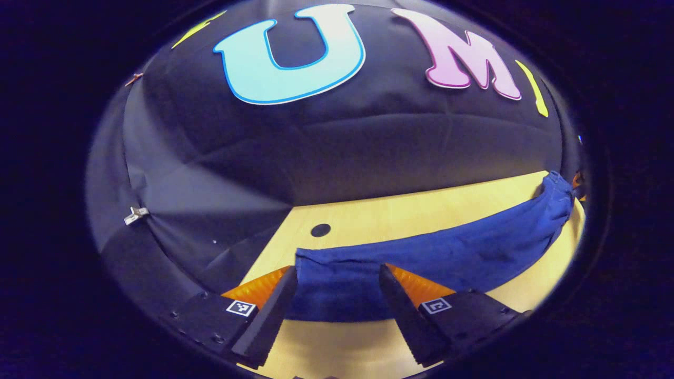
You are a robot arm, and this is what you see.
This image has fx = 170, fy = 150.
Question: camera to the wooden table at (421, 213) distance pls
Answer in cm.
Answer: 35.4 centimeters

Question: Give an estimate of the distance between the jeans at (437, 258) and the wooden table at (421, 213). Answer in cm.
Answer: 14.7 centimeters

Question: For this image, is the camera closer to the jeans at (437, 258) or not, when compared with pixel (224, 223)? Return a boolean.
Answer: true

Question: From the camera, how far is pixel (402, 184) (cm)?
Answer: 38.9 centimeters

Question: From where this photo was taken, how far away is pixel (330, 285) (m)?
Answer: 0.236 meters

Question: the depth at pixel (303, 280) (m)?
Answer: 0.252 meters

